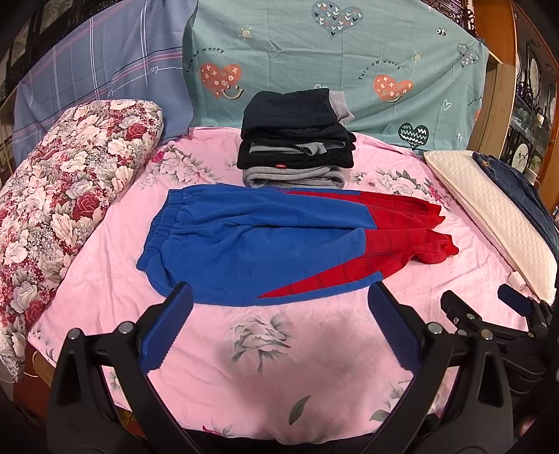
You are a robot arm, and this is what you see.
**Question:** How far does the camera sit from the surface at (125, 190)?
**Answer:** Roughly 18.4 inches from the viewpoint.

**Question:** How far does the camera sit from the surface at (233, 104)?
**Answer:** Roughly 25.7 inches from the viewpoint.

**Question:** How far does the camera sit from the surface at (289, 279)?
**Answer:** Roughly 12.0 inches from the viewpoint.

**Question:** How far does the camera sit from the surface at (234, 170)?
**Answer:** Roughly 21.2 inches from the viewpoint.

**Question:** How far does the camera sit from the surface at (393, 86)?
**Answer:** Roughly 21.6 inches from the viewpoint.

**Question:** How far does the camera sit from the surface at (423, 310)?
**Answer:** Roughly 10.5 inches from the viewpoint.

